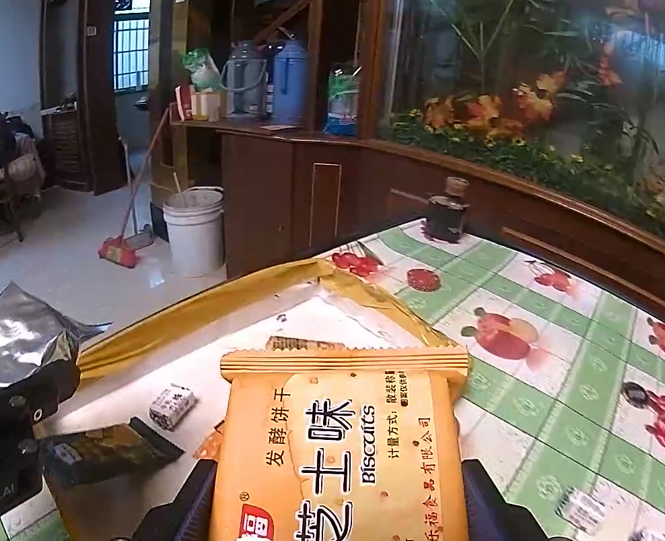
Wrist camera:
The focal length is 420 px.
Given 300 cm, is the spot at 238,157 nearer the camera than that? Return a boolean.

True

Give me the direct distance from the spot at 653,291 to the spot at 65,265.

Approx. 271.9 cm

Quick one: depth of the spot at 133,365?

Approx. 29.4 cm

